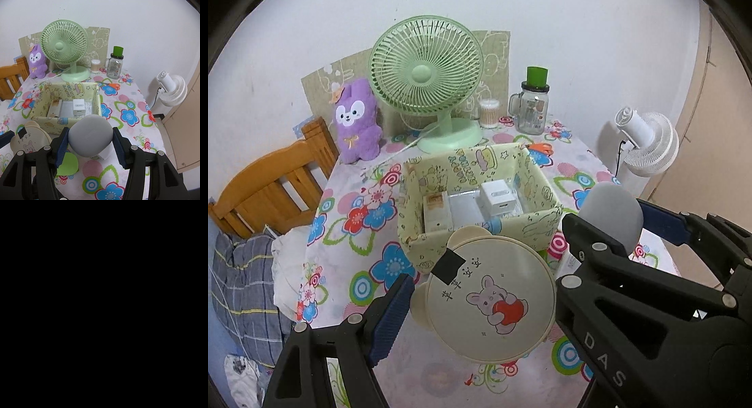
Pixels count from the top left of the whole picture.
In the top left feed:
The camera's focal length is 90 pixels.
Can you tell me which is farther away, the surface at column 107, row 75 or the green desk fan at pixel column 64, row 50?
The surface at column 107, row 75 is further.
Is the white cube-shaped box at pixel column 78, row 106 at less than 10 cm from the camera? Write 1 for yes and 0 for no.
0
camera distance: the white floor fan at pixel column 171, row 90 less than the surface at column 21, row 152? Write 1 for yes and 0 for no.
0
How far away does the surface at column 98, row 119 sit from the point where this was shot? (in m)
Looks like 0.110 m.
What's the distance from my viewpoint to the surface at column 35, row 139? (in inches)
Estimated at 4.0 in.
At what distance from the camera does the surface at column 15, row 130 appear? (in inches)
Looks like 9.8 in.
